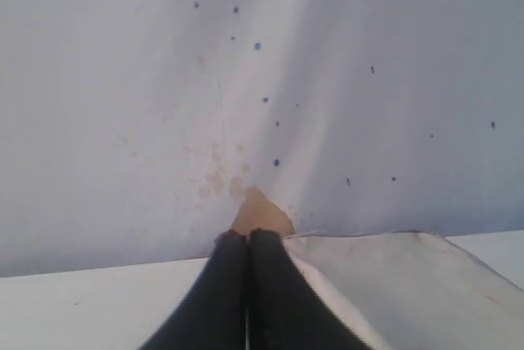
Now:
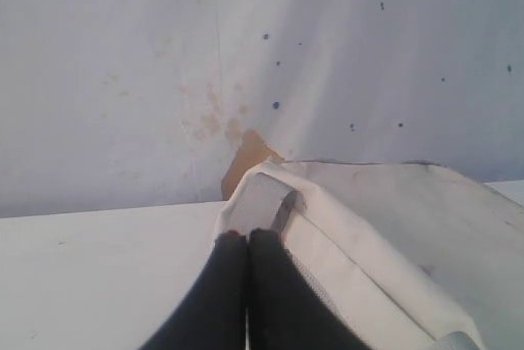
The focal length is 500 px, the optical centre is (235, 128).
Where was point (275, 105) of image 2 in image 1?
[276, 163]
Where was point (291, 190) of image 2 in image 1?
hidden
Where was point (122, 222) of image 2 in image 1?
[133, 280]
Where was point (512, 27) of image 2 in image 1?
[495, 87]
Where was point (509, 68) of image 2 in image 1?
[494, 125]
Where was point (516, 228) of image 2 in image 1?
[497, 303]
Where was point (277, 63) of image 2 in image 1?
[276, 124]
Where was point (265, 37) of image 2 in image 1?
[265, 100]
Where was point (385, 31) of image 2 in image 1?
[377, 93]
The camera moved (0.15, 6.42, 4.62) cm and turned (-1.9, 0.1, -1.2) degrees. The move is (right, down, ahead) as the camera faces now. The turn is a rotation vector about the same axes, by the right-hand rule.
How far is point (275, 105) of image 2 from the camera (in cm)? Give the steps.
Match in image 1: (276, 163)
Lens distortion: small
Without the rotation = (276, 163) rotated by (1.9, -0.1, 1.2) degrees = (274, 147)
Shift in y = 147 − 105 = 42 px
Pixels from centre = 147 − 128 = 19 px
Depth = (focal length × move down − pixels from centre × move ahead) ÷ shift = (500 × 6.42 − 19 × 4.62) ÷ 42 = (3210 − 87.78) ÷ 42 = 3122.22 ÷ 42 = 74.3 cm
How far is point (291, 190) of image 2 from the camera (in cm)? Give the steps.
Match in image 1: hidden, so can't triangulate
Estimated depth ≈ 40.8 cm
